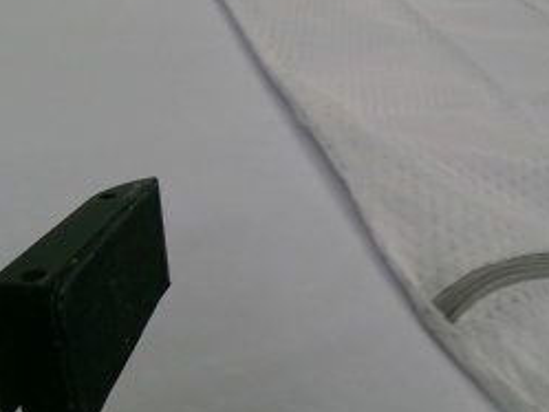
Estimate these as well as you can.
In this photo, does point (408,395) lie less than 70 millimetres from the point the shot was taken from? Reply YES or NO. NO
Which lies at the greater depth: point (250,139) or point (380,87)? point (380,87)
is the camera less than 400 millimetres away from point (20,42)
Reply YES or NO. YES
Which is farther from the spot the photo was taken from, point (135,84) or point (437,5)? point (437,5)
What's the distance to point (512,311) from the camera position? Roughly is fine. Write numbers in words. one hundred eighty-four millimetres
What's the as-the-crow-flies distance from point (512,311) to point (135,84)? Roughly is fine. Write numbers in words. two hundred eleven millimetres
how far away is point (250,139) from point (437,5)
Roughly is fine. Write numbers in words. two hundred thirty-three millimetres
